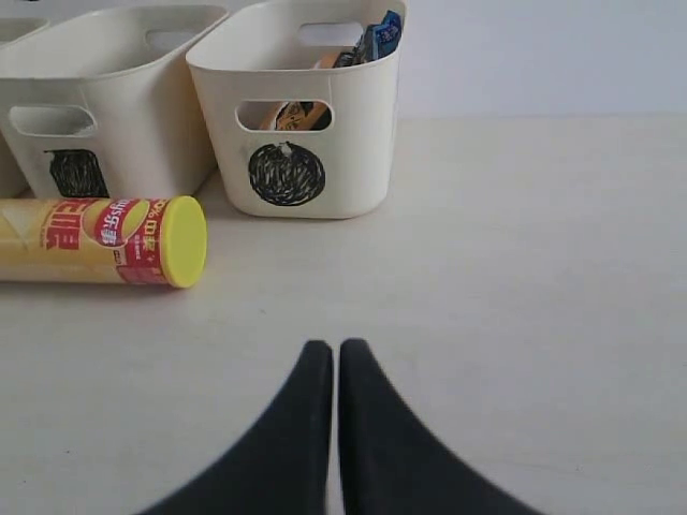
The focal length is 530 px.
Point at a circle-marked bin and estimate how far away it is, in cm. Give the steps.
Position in the image: (341, 161)
Edges: (203, 109), (395, 109)
Span in the image = 395 − 203 = 192 px
Physical span ≈ 16.1 cm
Depth = focal length × physical span / span in the image = 530 × 16.1 / 192 = 44.4 cm
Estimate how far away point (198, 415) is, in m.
0.322
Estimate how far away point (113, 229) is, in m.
0.385
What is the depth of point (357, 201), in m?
0.474
